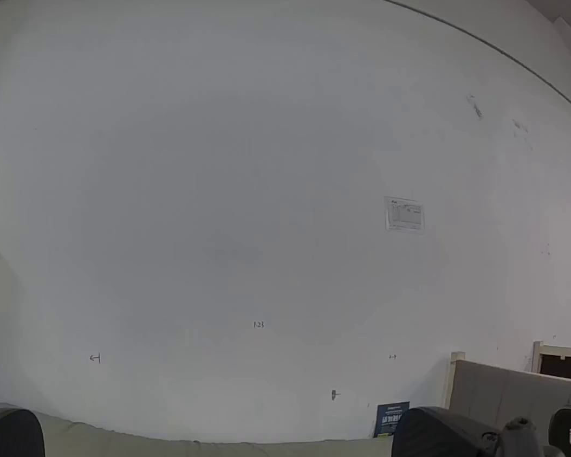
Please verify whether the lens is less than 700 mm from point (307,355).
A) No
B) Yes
A
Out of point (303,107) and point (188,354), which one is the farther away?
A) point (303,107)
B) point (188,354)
A
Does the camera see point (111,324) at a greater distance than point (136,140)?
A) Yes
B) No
B
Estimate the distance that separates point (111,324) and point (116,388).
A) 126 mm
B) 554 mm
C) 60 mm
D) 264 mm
D
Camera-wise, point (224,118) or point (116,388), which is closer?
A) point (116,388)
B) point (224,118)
A
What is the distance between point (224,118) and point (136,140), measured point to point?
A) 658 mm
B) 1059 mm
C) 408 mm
C
